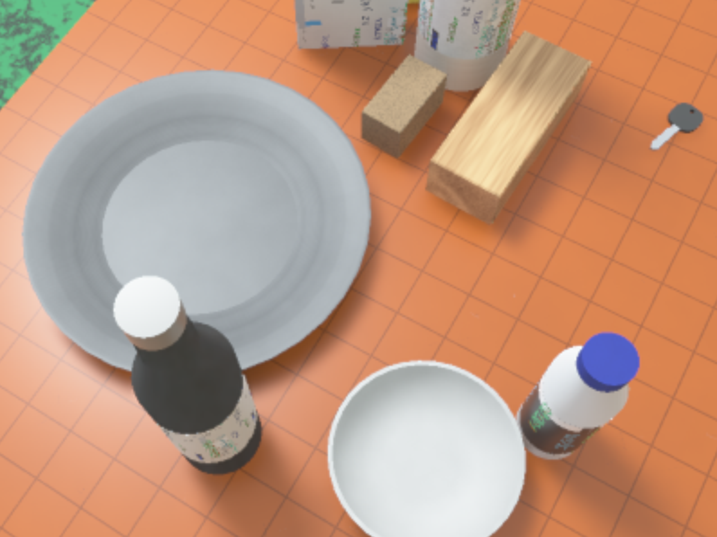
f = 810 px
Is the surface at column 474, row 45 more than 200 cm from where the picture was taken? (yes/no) no
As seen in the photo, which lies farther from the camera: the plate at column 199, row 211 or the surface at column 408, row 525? plate at column 199, row 211
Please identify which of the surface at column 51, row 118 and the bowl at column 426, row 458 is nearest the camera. bowl at column 426, row 458
